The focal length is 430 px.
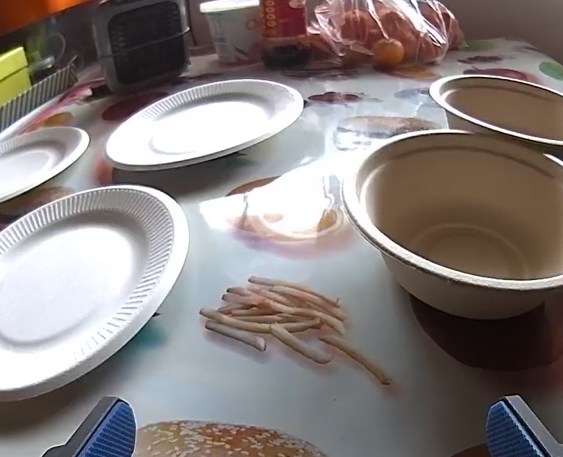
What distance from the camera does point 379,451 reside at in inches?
5.33

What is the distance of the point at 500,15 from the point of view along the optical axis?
2.085 feet

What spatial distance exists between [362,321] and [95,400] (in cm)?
12.6

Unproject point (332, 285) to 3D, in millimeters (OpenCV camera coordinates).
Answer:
(25, 28, 207)

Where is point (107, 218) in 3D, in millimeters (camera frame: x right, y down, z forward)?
(-118, -9, 275)

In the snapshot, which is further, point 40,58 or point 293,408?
point 40,58

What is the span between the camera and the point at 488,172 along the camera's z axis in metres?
0.225

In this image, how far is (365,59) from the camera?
0.504 metres

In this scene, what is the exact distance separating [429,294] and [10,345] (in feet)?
0.706

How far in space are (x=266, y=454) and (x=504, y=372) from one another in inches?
4.05

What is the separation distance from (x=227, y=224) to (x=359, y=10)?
39.6 cm

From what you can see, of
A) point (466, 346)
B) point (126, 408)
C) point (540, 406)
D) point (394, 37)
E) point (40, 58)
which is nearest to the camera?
point (126, 408)

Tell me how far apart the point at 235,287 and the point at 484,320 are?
4.81 inches

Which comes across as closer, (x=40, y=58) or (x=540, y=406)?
(x=540, y=406)

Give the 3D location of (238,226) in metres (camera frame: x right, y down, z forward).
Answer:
(-0.026, -0.001, 0.254)

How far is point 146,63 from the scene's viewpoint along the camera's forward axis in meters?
0.502

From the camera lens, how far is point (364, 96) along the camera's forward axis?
41.4 centimetres

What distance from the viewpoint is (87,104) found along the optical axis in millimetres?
521

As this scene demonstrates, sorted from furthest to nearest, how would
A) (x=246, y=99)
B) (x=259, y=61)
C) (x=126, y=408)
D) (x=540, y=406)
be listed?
1. (x=259, y=61)
2. (x=246, y=99)
3. (x=540, y=406)
4. (x=126, y=408)

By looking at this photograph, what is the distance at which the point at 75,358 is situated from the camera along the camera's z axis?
0.562ft

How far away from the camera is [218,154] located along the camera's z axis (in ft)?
0.973

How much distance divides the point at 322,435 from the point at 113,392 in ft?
0.304

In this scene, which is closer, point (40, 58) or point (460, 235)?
point (460, 235)
